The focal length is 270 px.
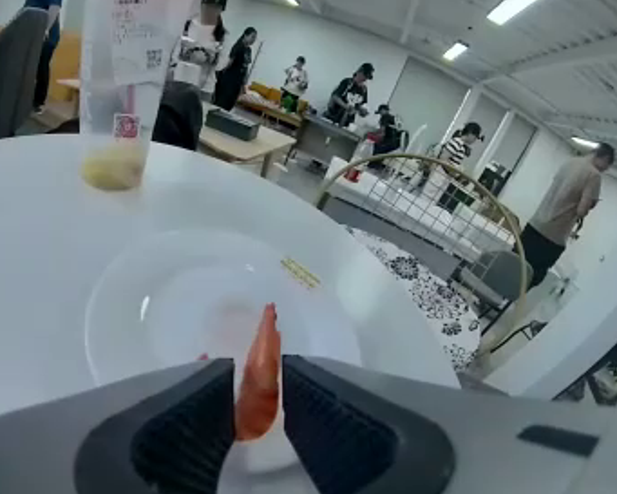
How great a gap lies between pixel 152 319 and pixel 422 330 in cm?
20.7

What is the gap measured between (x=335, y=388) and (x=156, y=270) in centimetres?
12.0

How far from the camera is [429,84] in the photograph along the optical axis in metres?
4.454

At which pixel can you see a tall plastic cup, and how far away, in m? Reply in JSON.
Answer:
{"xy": [122, 73], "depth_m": 0.134}

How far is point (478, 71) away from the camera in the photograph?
4194 mm

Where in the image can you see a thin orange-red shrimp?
[256,373]

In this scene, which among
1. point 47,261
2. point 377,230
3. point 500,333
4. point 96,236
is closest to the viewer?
point 47,261

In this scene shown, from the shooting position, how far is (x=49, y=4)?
47.44 inches

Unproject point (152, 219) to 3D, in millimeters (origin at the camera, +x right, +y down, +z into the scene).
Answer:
(-119, -20, 187)

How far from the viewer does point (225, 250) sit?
0.185 meters

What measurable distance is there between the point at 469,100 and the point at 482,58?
894 millimetres

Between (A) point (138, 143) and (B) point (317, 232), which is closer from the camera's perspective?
(A) point (138, 143)

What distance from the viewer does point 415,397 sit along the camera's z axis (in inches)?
3.02

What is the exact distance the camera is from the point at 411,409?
0.072 metres

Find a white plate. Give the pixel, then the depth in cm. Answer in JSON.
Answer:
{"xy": [163, 304], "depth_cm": 13.5}

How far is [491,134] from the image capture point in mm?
4662

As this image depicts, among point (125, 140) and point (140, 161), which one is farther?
point (140, 161)

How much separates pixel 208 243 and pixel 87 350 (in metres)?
0.105

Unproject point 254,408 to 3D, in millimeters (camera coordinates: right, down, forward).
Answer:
(-20, 65, 100)

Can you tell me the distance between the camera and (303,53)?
436.0 centimetres
